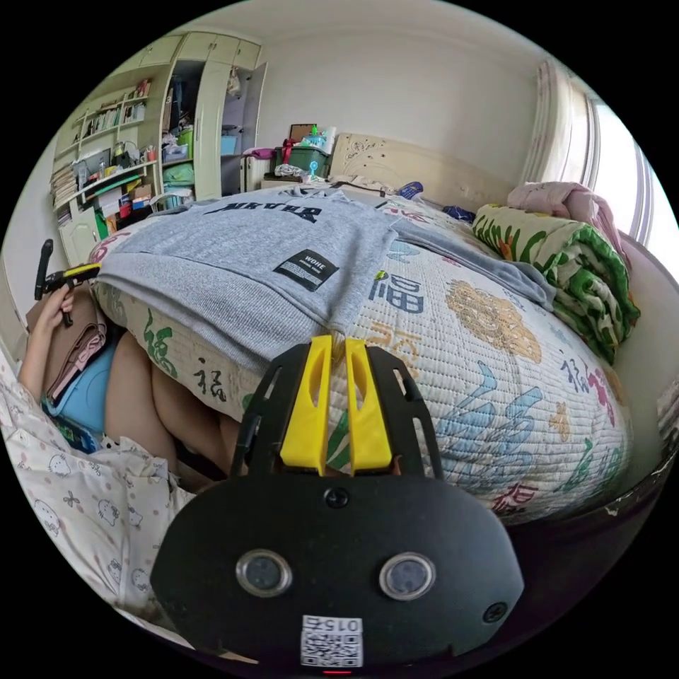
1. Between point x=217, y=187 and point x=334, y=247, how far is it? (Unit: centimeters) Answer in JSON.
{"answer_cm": 427.1}
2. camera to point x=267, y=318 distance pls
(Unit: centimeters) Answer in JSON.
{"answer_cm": 26.3}
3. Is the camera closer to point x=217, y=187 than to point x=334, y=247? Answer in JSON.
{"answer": false}
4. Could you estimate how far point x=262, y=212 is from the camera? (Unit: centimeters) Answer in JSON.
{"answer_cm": 63.3}
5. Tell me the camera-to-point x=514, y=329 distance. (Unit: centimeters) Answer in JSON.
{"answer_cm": 38.9}
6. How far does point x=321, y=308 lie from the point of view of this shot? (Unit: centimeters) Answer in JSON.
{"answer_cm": 28.9}
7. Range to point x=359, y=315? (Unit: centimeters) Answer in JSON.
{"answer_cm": 32.8}
